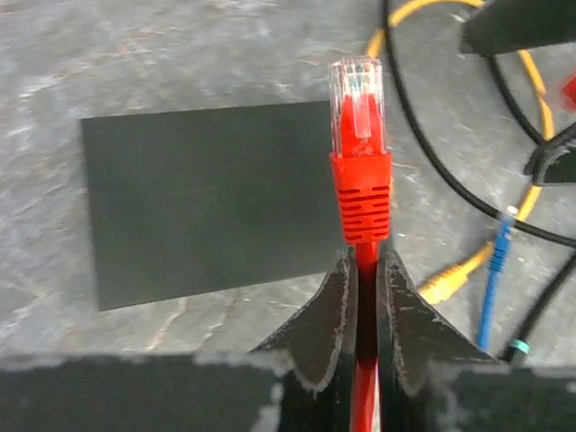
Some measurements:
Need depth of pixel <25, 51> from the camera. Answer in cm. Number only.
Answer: 31.5
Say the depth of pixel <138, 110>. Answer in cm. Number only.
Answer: 31.9
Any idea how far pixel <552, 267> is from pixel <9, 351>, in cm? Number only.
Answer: 32.6
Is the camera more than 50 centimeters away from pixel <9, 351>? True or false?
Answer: False
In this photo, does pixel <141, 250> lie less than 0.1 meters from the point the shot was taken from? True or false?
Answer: False
